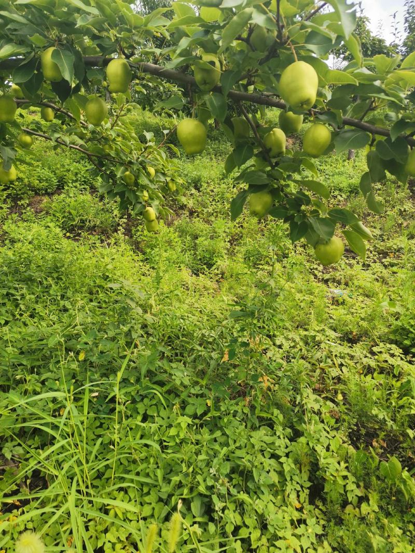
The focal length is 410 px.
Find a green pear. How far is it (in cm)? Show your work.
Pixel: (299, 85)
Edges: (298, 61), (300, 110)
Span in pixels = sqrt((300 - 298)^2 + (110 - 61)^2) = 49 px
Actual span ≈ 7.9 cm
Depth = focal length * actual span / span in pixels = 410 * 7.9 / 49 = 66.1 cm
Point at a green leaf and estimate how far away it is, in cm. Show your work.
Pixel: (235, 27)
Edges: (219, 51), (250, 8)
Span in pixels = sqrt((250 - 219)^2 + (51 - 8)^2) = 53 px
Actual span ≈ 8.2 cm
Depth = focal length * actual span / span in pixels = 410 * 8.2 / 53 = 63.4 cm
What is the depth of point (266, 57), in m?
0.743
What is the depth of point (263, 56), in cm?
71.8
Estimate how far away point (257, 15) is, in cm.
64.4
